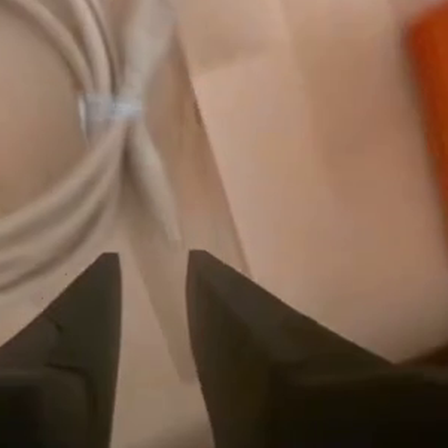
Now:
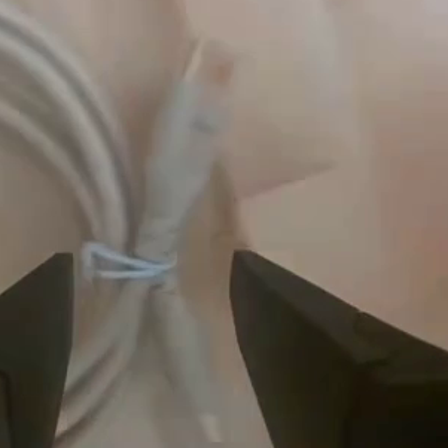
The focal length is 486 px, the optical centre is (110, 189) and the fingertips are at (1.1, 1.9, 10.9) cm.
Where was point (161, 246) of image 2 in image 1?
[136, 91]
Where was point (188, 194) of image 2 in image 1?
[155, 54]
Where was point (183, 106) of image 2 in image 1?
out of view
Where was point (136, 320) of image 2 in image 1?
[118, 152]
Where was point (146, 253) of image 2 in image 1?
[125, 96]
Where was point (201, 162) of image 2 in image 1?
[164, 28]
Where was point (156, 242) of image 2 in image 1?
[132, 88]
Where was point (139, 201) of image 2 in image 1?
[117, 56]
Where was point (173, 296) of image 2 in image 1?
[143, 134]
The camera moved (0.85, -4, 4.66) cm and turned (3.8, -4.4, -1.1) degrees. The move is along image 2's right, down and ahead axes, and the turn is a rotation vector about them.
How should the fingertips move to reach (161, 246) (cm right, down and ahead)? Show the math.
Same point in image 1: (136, 91)
Lens distortion: small
Without the rotation = (136, 91) rotated by (-3.8, 4.4, 1.1) degrees = (175, 124)
Shift in y = 124 - 246 = -122 px
Pixels from centre = 124 - 189 = -65 px
Depth = (focal length × move down - pixels from centre × move ahead) / shift = (486 × (-4) - (-65) × 4.66) / (-122) = (-1944 - (-302.9)) / (-122) = -1641.1 / (-122) = 13.5 cm
Right of the camera = (x - centre x) × depth / focal length = (161 - 110) × 13.5 / 486 = 1.4 cm
Down from the camera = (y - centre y) × depth / focal length = (246 - 189) × 13.5 / 486 = 1.6 cm
Offset = (right, down, depth) - fingertips = (1.4, 1.6, 13.5) - (1.1, 1.9, 10.9) = (0.3, -0.3, 2.6) cm
Between the fingers? no
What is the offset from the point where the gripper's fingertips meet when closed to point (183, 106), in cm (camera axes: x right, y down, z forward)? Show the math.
Same point in image 1: out of view, so can't triangulate
Estimated depth ≈ 12.2 cm
Right of the camera = (x - centre x) × depth / focal length = (183 - 110) × 12.2 / 486 = 1.8 cm
Down from the camera = (y - centre y) × depth / focal length = (106 - 189) × 12.2 / 486 = -2.1 cm
Offset = (right, down, depth) - fingertips = (1.8, -2.1, 12.2) - (1.1, 1.9, 10.9) = (0.7, -4.0, 1.3) cm
Between the fingers? no
